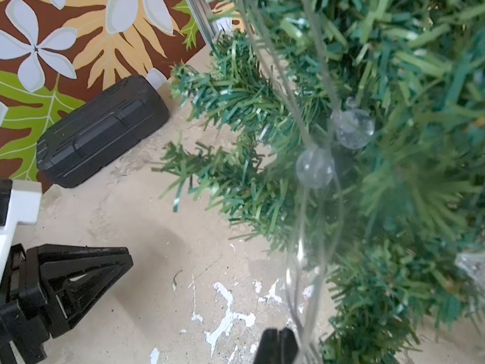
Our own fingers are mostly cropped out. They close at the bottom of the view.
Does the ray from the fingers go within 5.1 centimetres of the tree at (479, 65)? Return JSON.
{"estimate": false}

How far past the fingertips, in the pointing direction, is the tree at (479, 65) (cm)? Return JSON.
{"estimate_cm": 1.7}

